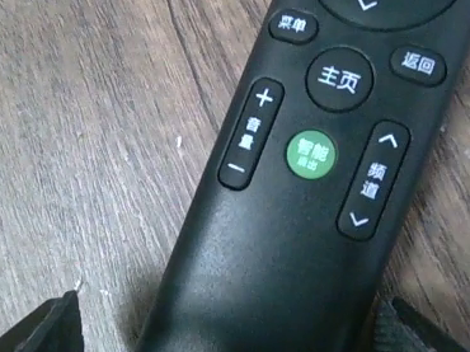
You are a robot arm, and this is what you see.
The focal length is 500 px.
- fingers to the remote control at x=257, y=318 how far
(in cm)
= 0.9
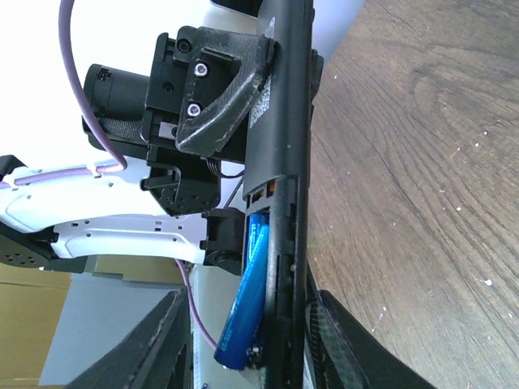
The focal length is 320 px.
- fingers to the battery at x=237, y=339 how far
(in cm)
= 1.2
